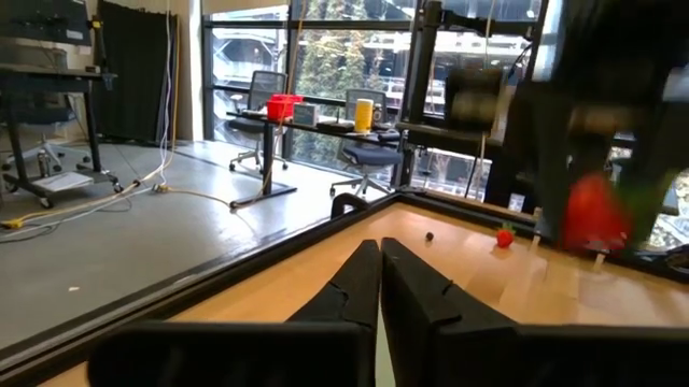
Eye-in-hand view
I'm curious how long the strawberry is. 4.2 centimeters.
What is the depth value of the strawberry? 18.6 centimeters.
